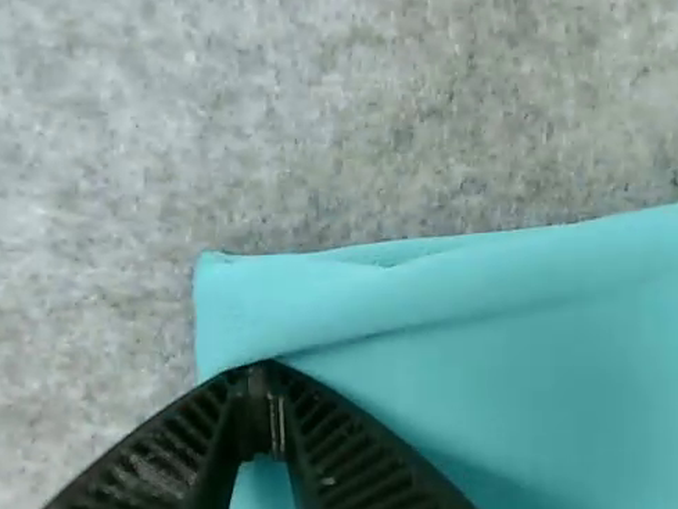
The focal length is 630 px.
[request] Depth of point (128, 28) from the viewer in m? Tell me briefly.
[reply] Point (128, 28) sits 0.117 metres from the camera.
[request] How far does the camera sit from point (621, 147) in m? Tell me briefly.
[reply] From where the picture was taken, point (621, 147) is about 0.138 metres away.
[request] Quick check: how far is point (128, 28) from point (129, 248) in m? Tell me briefly.
[reply] Straight-line distance, point (128, 28) to point (129, 248): 0.041 metres.
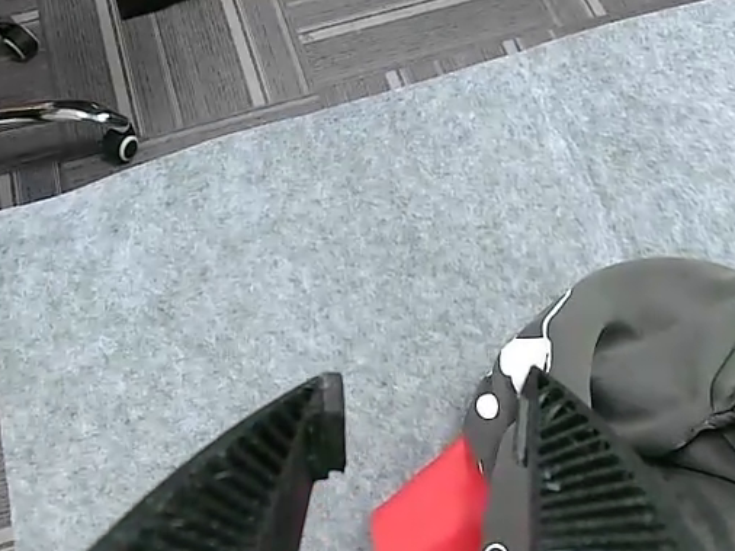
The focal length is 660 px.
[request] Depth of point (159, 34) from the viewer in m? Tell me briefly.
[reply] Point (159, 34) sits 1.325 metres from the camera.
[request] How far does the camera sit from point (446, 345) in m? Tell me briefly.
[reply] From where the picture was taken, point (446, 345) is about 0.321 metres away.
[request] Quick check: how far is point (443, 54) from point (159, 34) in m? Tell me briefly.
[reply] Straight-line distance, point (443, 54) to point (159, 34): 0.569 metres.
